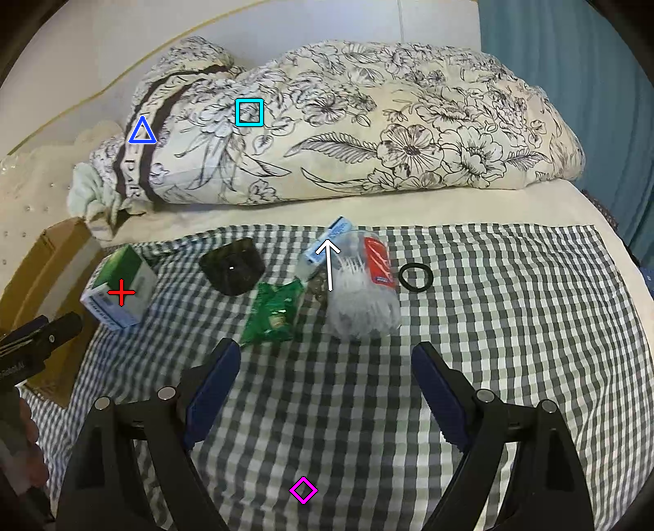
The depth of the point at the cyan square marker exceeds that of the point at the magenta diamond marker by 19.6 centimeters.
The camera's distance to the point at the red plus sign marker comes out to 24.6 centimeters.
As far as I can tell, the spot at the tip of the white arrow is 26.4 centimeters from the camera.
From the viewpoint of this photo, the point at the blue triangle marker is 32.7 centimeters away.
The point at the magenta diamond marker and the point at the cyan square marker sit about 48.4 centimeters from each other.
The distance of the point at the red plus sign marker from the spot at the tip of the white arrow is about 27.4 centimeters.
